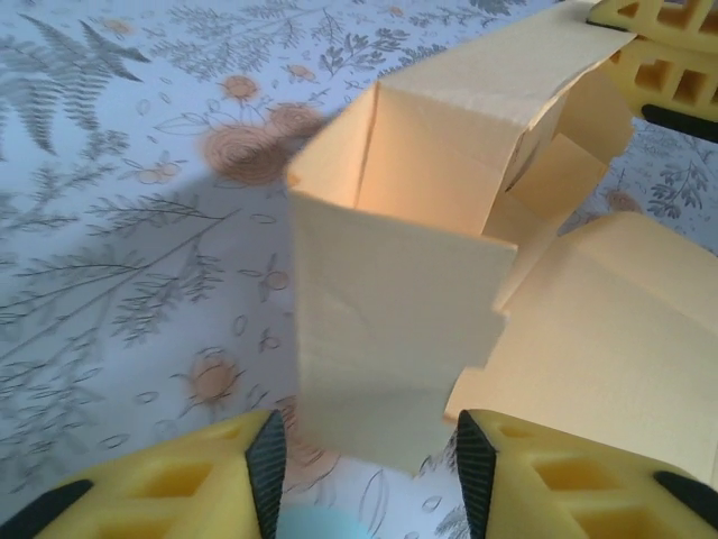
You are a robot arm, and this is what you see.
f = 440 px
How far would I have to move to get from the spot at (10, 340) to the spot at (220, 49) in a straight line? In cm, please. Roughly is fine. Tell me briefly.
About 20 centimeters apart.
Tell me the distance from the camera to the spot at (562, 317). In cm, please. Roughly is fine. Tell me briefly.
21 centimeters, roughly.
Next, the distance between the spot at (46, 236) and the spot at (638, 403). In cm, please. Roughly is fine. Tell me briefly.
Around 26 centimeters, point to point.
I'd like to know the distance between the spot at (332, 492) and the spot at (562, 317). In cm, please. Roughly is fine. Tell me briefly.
Estimated: 14 centimeters.
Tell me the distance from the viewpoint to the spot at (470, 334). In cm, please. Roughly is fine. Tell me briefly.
9 centimeters or so.
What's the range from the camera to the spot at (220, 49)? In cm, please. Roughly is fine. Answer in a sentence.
It's about 27 centimeters away.
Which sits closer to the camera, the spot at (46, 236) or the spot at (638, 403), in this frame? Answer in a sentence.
The spot at (46, 236) sits closer.
